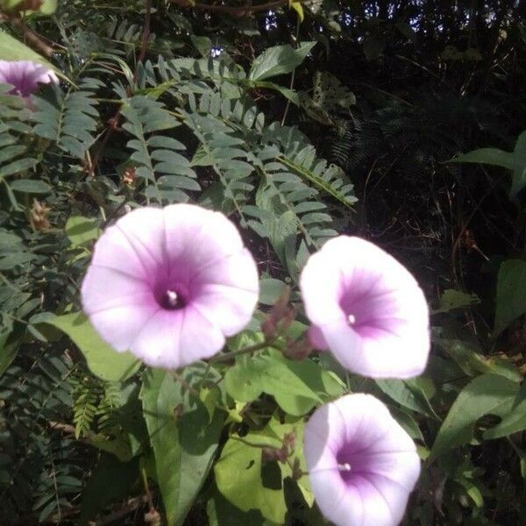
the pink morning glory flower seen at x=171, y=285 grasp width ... 6.6 centimetres.
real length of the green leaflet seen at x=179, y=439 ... 6.7 centimetres.
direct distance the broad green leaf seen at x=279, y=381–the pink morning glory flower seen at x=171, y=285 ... 7.6 centimetres.
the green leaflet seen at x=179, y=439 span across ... 3.1 centimetres.
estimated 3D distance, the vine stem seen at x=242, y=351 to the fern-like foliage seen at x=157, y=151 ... 12.7 centimetres.
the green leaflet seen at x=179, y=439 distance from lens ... 42.7 centimetres.
